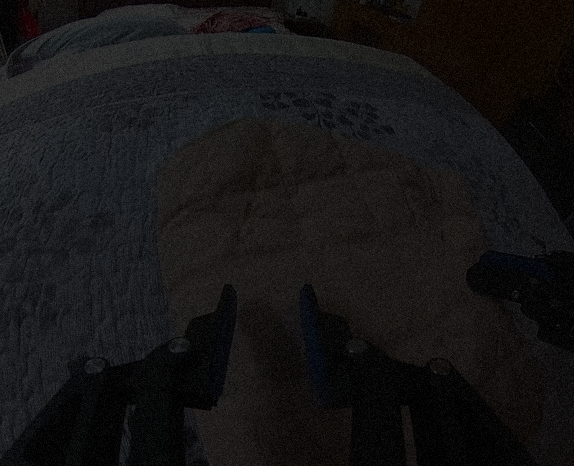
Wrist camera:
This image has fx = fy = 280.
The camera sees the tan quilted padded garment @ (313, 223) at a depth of 0.163 m.
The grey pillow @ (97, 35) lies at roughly 0.594 m from the camera.
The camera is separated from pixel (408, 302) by 0.140 m.
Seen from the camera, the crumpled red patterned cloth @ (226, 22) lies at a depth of 1.212 m.
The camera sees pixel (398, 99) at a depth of 0.461 m.
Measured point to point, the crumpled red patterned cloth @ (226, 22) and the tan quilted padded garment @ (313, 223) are 1.589 m apart.
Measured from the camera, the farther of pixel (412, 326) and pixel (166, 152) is pixel (166, 152).
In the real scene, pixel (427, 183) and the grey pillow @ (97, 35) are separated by 1.016 m, point to point.
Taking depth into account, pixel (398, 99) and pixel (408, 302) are 0.454 m apart.
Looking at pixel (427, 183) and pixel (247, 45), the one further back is pixel (247, 45).
